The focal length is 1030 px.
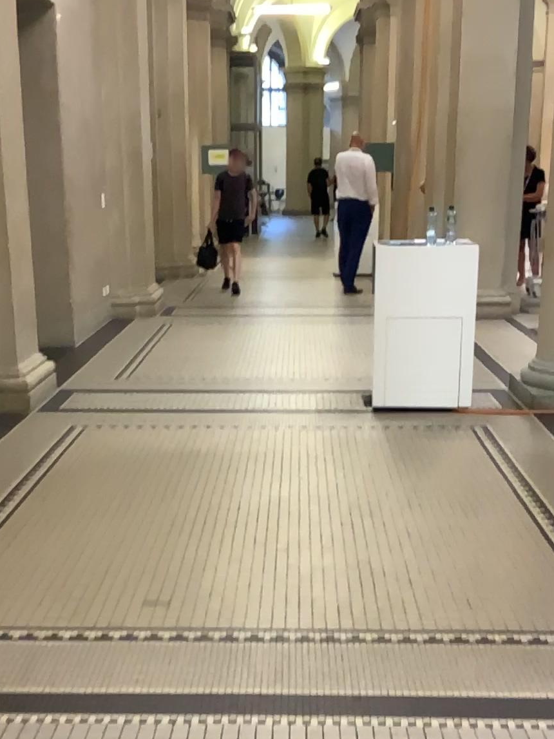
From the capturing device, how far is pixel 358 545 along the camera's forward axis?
4054 millimetres

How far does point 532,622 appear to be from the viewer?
333 cm

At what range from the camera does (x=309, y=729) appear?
8.80ft

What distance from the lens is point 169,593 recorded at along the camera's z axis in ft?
11.8

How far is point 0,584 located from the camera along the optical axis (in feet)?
12.0

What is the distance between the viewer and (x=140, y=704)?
110 inches

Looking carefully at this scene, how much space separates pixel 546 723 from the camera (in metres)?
2.72

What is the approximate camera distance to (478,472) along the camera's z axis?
498 cm

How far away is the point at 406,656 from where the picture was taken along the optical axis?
3.10 metres
